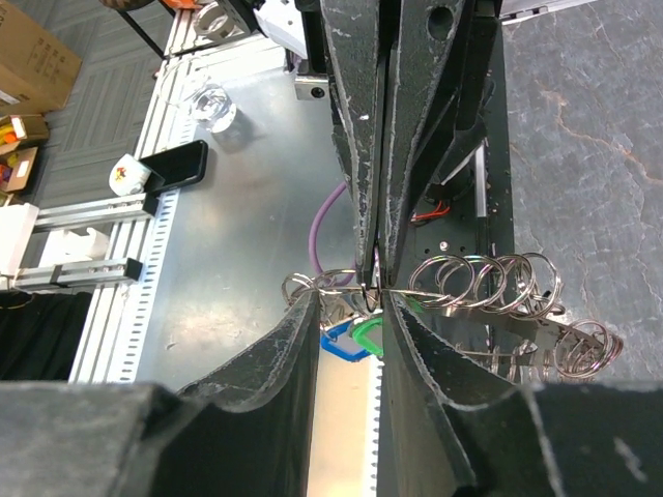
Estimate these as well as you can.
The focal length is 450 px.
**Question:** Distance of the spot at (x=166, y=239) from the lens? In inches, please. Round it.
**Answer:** 27 in

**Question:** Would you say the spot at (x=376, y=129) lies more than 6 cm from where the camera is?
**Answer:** Yes

